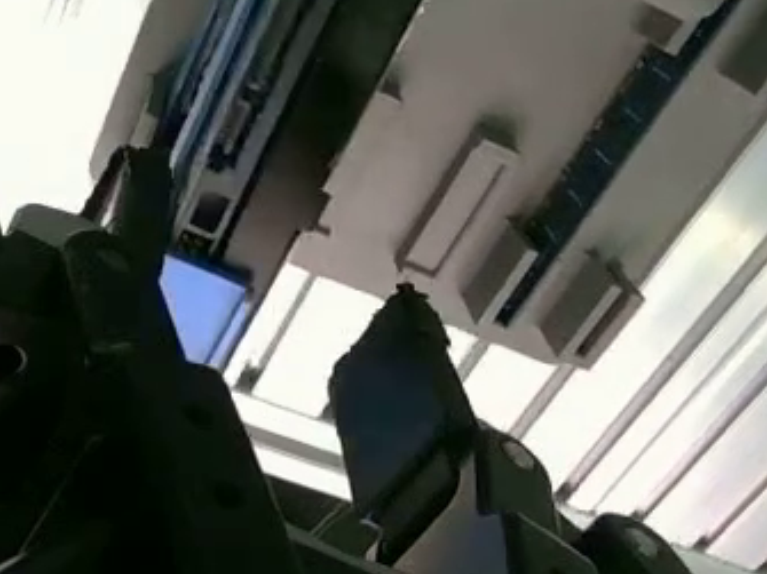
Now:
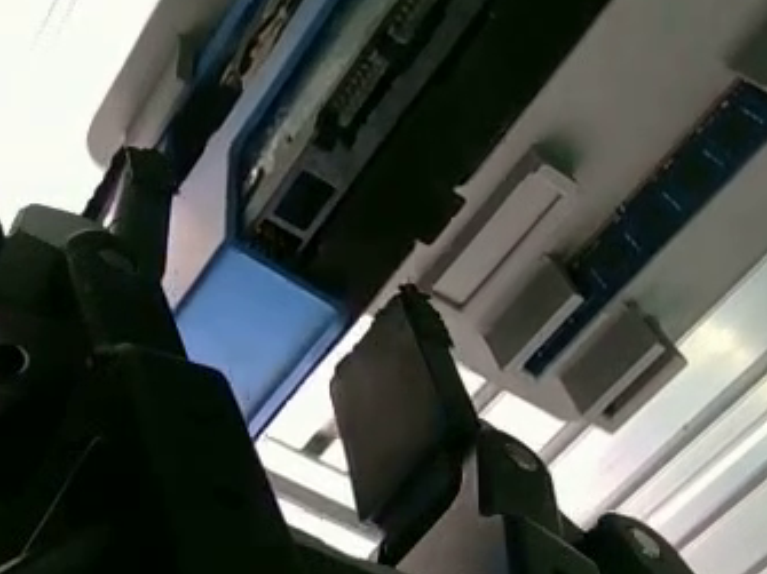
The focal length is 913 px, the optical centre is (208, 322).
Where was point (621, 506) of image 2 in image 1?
[619, 443]
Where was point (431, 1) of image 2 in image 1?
[272, 57]
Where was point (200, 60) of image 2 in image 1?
[170, 93]
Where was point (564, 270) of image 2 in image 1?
[521, 230]
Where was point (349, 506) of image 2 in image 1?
hidden
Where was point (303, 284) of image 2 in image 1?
[219, 273]
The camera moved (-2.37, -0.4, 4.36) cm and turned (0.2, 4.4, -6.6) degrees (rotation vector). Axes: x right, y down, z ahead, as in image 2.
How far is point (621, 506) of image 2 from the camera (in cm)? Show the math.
Match in image 1: (619, 443)
Lens distortion: small
Without the rotation = (619, 443) rotated by (-0.2, -4.4, 6.6) degrees = (522, 484)
Disparity in x = 522 − 621 = -99 px
Pixels from centre = 522 − 208 = 314 px
Depth = (focal length × move right − pixels from centre × move ahead) ÷ disparity = (913 × (-2.37) − 314 × 4.36) ÷ (-99) = (-2163.81 − 1369.04) ÷ (-99) = -3532.85 ÷ (-99) = 35.7 cm
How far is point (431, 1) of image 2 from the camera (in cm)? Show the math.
Match in image 1: (272, 57)
Lens distortion: small
Without the rotation = (272, 57) rotated by (-0.2, -4.4, 6.6) degrees = (232, 66)
Disparity in x = 232 − 431 = -199 px
Pixels from centre = 232 − 208 = 24 px
Depth = (focal length × move right − pixels from centre × move ahead) ÷ disparity = (913 × (-2.37) − 24 × 4.36) ÷ (-199) = (-2163.81 − 104.64) ÷ (-199) = -2268.45 ÷ (-199) = 11.4 cm
